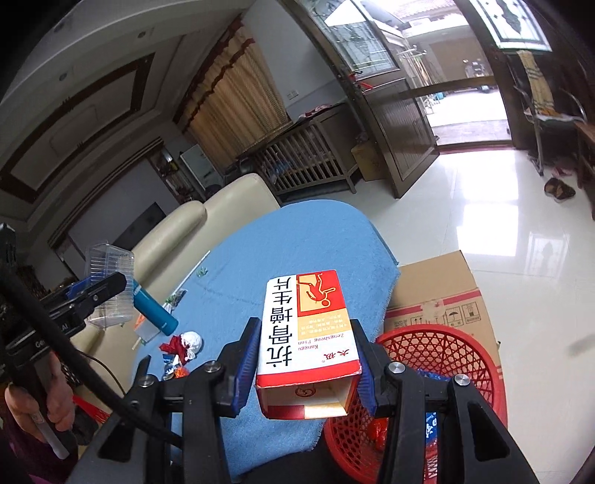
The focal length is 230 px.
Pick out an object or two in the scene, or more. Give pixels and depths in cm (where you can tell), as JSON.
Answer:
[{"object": "cardboard box", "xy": [438, 294], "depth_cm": 45.9}, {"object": "red mesh basket", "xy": [446, 357]}]

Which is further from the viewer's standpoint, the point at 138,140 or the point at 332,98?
the point at 138,140

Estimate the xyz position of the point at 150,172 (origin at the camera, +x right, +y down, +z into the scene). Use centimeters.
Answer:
(-320.8, -192.4, 382.4)

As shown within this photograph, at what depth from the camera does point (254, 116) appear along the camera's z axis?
2873mm

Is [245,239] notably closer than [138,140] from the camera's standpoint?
Yes

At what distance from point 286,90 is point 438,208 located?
237.5cm

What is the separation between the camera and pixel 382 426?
0.910ft

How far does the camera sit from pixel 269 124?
2.878 metres

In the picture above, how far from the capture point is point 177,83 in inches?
106.25

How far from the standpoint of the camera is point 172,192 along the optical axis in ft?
13.900

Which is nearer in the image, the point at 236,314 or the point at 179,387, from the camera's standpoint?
the point at 179,387

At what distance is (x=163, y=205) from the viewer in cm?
409.5

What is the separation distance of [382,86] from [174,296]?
198.0 cm

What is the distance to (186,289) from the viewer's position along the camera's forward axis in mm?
811

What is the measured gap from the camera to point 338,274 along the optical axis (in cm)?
41.8

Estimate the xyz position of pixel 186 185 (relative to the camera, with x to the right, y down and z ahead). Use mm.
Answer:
(-2557, -1715, 4415)

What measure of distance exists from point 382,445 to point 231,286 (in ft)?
1.742

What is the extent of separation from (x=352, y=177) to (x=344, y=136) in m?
0.464
